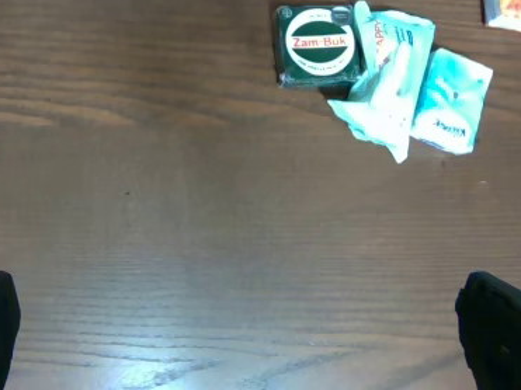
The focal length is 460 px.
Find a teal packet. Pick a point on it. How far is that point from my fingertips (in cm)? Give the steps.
Where the fingertips would meet: at (229, 300), depth ≈ 9.5 cm
Teal packet: at (457, 83), depth ≈ 36.3 cm
Forward = object depth - fingertip depth = 36.3 - 9.5 = 26.8 cm
Right of the fingertips ≈ 17.9 cm
Down from the fingertips ≈ -7.8 cm
Straight-line distance = √(forward² + right² + down²) = √(26.8² + 17.9² + (-7.8)²) = 33.2 cm
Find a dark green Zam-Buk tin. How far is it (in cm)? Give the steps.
Pixel: (319, 58)
Opposite edges: (277, 46), (357, 46)
Apparent size = 357 - 277 = 80 px
Physical size ≈ 6.4 cm
Distance = focal length × physical size / apparent size = 460 × 6.4 / 80 = 36.8 cm
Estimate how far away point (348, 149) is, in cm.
37.7
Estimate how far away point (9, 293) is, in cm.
9.3
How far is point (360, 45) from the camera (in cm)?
36.2
